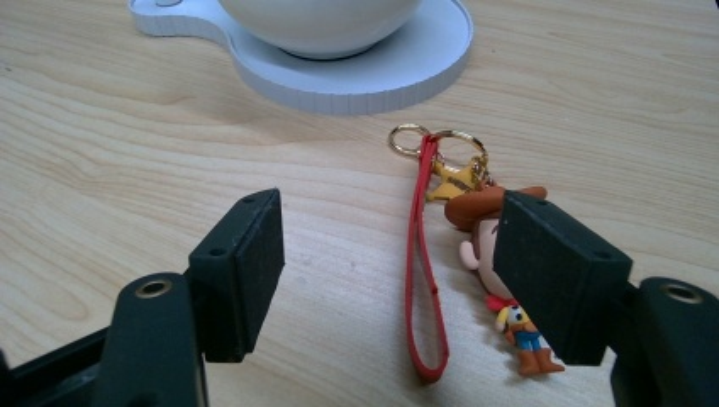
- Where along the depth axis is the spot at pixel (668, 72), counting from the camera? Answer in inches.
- 9 in
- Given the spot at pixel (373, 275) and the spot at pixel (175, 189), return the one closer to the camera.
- the spot at pixel (373, 275)
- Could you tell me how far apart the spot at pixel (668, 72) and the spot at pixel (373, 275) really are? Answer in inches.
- 10 in
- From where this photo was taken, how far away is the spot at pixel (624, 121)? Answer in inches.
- 8 in
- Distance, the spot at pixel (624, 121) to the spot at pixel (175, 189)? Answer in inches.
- 10 in
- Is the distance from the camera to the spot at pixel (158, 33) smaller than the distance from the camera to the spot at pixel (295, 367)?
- no
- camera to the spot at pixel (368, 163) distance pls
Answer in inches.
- 8 in
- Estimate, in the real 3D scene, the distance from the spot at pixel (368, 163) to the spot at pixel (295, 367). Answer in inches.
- 4 in
